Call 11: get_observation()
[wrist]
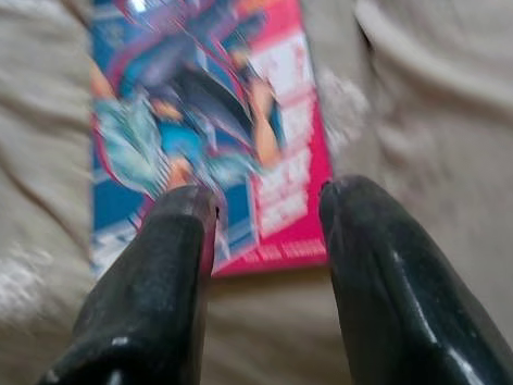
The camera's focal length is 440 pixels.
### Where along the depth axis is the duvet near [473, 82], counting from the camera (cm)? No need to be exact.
22 cm

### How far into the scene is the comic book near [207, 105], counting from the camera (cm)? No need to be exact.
29 cm

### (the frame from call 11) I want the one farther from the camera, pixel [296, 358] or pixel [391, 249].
pixel [296, 358]

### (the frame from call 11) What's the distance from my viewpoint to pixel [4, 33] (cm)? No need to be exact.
31 cm

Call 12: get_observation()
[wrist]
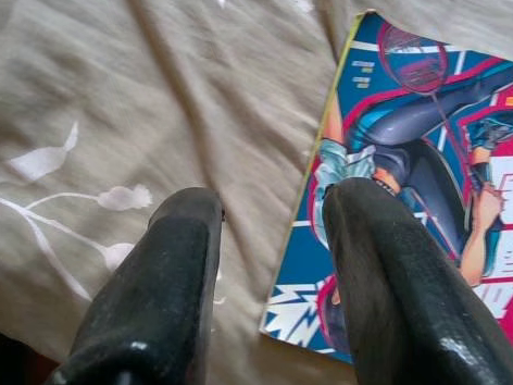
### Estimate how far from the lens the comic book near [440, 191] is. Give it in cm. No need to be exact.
27 cm

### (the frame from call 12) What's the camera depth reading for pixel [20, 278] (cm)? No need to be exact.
26 cm

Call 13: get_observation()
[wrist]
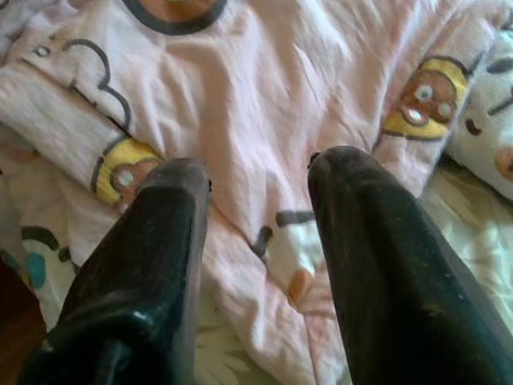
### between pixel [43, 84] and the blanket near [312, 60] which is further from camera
the blanket near [312, 60]

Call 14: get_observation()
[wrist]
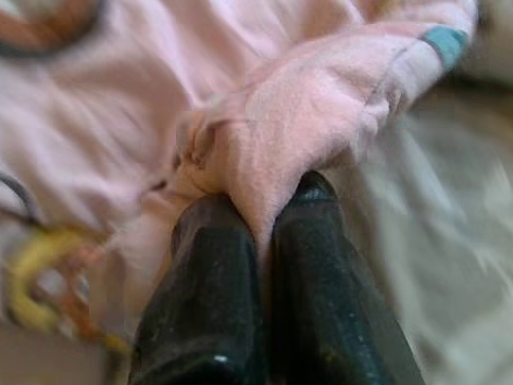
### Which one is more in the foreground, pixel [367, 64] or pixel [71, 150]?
pixel [367, 64]

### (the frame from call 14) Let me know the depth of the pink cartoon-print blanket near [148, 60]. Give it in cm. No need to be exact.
21 cm

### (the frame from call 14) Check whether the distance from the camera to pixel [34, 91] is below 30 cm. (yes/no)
yes

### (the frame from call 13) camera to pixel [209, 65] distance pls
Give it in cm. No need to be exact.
32 cm

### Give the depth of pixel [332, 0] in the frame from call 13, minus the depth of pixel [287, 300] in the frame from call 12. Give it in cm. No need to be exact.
10 cm

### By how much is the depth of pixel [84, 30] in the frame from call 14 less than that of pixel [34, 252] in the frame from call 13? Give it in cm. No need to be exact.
11 cm

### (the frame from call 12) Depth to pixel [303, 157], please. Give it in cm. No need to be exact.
28 cm

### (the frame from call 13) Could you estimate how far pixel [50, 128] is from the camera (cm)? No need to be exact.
29 cm

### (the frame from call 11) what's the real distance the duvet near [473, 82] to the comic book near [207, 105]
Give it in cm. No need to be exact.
16 cm

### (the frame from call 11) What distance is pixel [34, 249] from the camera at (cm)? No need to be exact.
27 cm

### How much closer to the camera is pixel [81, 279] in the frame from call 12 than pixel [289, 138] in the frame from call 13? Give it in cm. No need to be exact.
7 cm

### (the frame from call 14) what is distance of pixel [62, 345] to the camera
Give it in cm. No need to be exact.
22 cm

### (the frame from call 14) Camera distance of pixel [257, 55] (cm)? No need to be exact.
23 cm

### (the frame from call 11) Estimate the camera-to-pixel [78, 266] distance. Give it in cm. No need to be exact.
27 cm

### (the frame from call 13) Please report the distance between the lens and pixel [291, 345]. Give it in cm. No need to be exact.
28 cm

